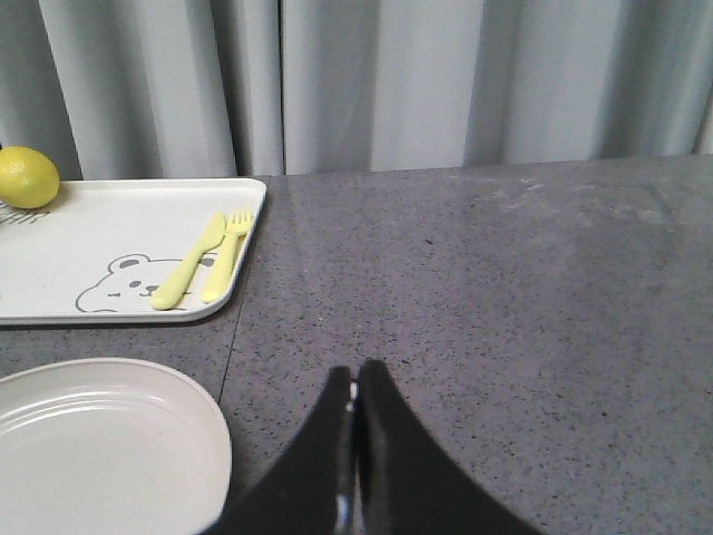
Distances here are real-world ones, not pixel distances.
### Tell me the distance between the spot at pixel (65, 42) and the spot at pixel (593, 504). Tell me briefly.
65.1 cm

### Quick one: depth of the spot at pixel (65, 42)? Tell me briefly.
The depth is 60.5 cm.

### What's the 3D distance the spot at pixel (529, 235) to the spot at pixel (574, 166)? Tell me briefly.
approx 20.3 cm

